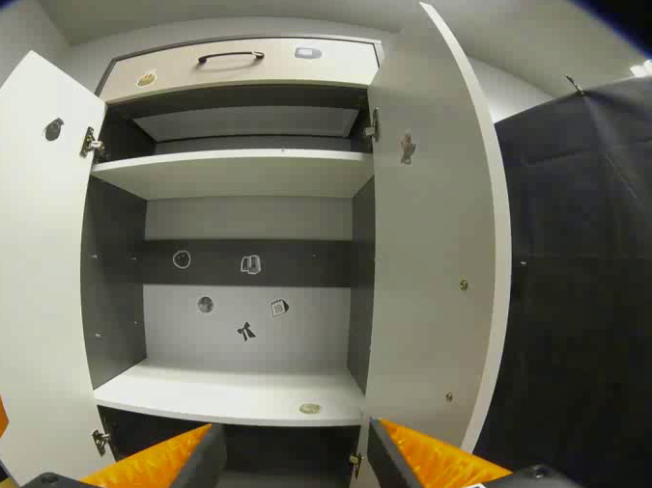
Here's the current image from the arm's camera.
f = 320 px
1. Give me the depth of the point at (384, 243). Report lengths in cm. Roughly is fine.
40 cm
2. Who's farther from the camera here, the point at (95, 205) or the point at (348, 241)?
the point at (348, 241)
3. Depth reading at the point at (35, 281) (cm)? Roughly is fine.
26 cm
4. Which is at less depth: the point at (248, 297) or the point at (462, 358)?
the point at (462, 358)
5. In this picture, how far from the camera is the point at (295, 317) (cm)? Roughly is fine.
70 cm
